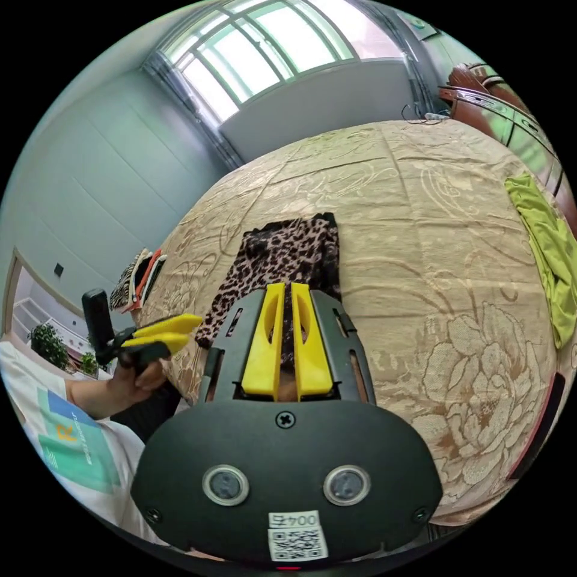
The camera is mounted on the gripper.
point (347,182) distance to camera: 0.55 metres
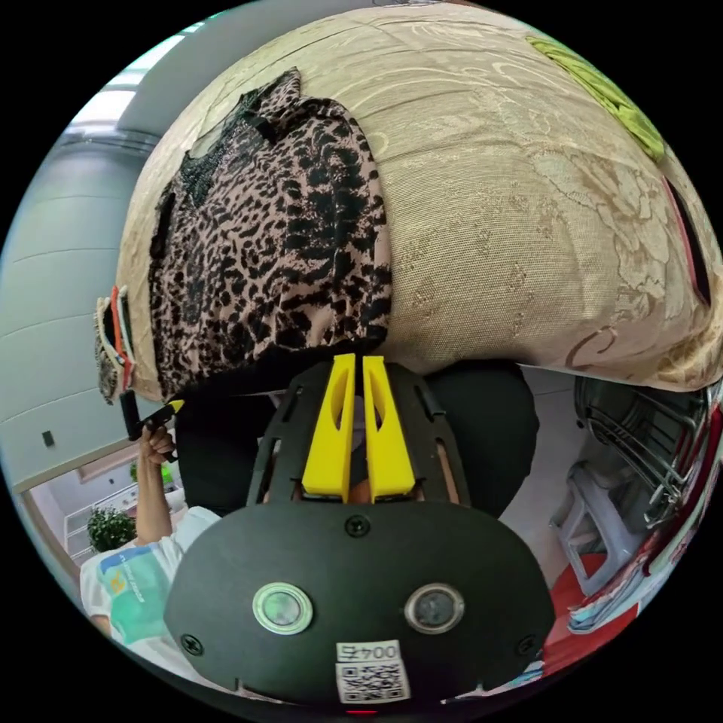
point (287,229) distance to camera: 0.21 metres
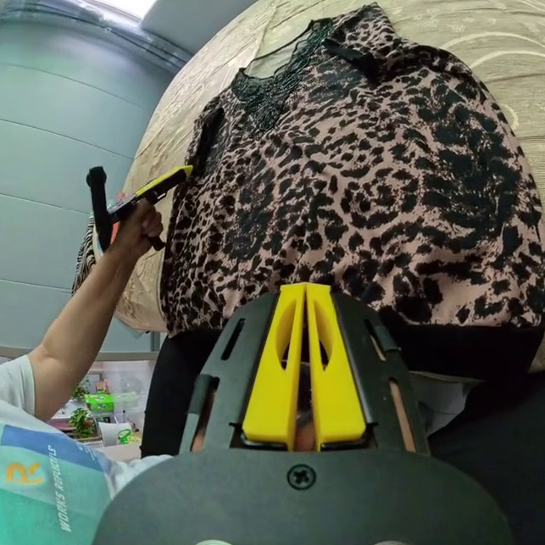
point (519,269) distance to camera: 0.13 metres
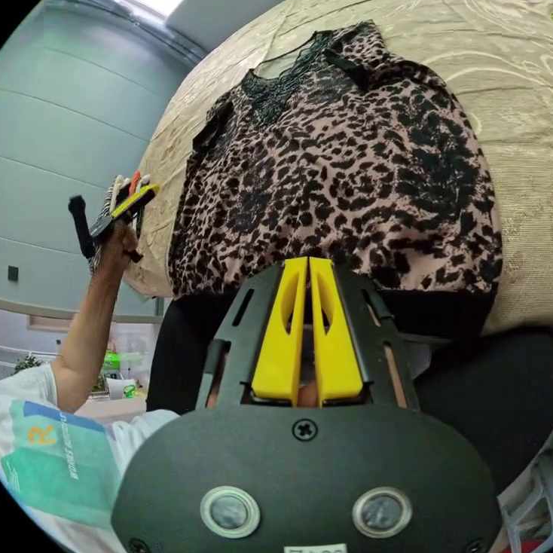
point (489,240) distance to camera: 0.14 metres
